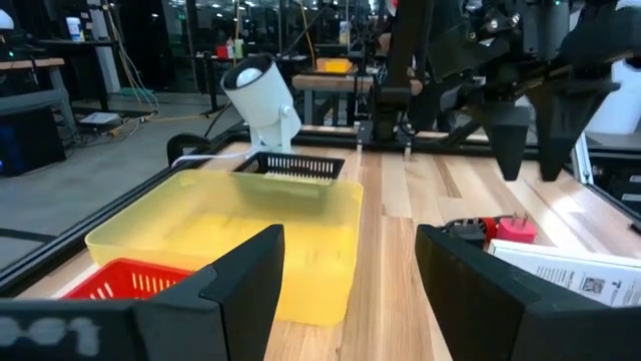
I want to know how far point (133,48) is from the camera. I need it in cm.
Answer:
457.0 cm, roughly.
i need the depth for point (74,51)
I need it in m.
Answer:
Approximately 4.066 m.
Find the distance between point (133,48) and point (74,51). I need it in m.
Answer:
0.723 m or so.
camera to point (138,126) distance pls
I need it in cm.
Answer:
Estimated at 451.4 cm.
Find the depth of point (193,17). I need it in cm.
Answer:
I'd estimate 414.6 cm.
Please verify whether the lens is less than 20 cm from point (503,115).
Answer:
no
